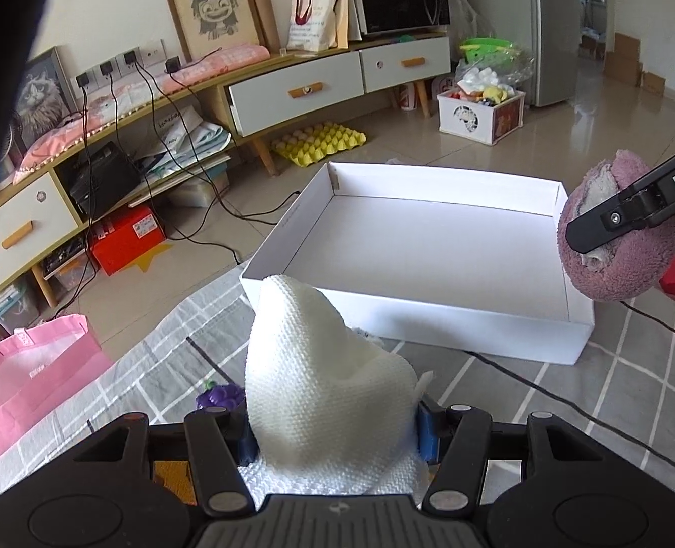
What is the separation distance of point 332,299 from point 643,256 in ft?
0.653

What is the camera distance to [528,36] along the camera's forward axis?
1075 millimetres

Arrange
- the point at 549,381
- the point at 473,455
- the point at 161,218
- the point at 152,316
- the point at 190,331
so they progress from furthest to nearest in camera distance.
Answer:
the point at 161,218 > the point at 152,316 > the point at 190,331 > the point at 549,381 > the point at 473,455

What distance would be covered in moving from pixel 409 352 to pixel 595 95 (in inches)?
84.21

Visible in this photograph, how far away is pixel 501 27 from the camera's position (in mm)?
1120

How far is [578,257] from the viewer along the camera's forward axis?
6.94 inches

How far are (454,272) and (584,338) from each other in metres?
0.134

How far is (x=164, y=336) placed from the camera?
30.9 cm

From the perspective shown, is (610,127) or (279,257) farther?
(610,127)

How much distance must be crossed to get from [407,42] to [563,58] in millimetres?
807

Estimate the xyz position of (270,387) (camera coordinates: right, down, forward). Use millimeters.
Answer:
(-18, 31, 98)

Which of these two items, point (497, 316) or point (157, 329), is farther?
point (157, 329)

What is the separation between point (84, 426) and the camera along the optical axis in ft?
0.797

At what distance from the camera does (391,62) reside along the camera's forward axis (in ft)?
3.448

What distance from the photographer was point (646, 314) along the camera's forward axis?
24.0cm

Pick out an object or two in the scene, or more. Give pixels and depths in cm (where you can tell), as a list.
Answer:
- grey checked table cover (616, 417): 18.8 cm
- pink bag (28, 380)
- shallow white box (421, 246): 34.9 cm
- white knitted cloth (326, 395): 9.7 cm

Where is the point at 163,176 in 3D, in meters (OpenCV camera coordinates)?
(-0.429, -0.250, 0.841)

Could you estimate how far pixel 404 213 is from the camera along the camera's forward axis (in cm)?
39.0
